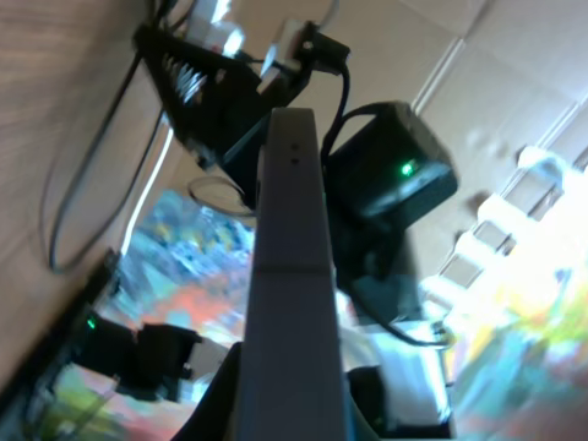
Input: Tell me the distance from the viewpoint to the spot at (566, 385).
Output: ~133.3 cm.
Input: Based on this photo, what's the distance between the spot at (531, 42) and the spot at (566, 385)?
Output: ~108.1 cm.
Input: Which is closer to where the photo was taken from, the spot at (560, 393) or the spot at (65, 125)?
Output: The spot at (65, 125).
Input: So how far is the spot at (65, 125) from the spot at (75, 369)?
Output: ~33.1 cm.
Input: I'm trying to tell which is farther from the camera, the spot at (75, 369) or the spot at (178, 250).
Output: The spot at (178, 250).
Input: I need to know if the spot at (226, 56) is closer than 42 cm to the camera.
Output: Yes.
